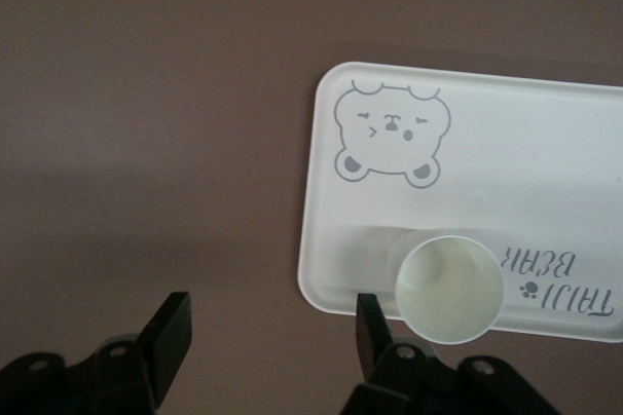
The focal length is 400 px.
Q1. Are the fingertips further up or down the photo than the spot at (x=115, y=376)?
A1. up

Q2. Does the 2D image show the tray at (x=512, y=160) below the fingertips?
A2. no

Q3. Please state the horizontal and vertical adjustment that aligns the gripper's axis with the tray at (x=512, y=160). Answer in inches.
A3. right by 7.9 inches and up by 2.2 inches

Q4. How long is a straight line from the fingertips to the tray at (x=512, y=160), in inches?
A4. 11.2 inches

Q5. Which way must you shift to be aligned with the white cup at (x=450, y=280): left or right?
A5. right

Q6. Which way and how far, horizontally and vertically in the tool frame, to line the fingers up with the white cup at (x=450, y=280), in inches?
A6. right by 5.8 inches and down by 2.0 inches

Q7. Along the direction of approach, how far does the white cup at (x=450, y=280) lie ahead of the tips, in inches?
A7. 7.4 inches

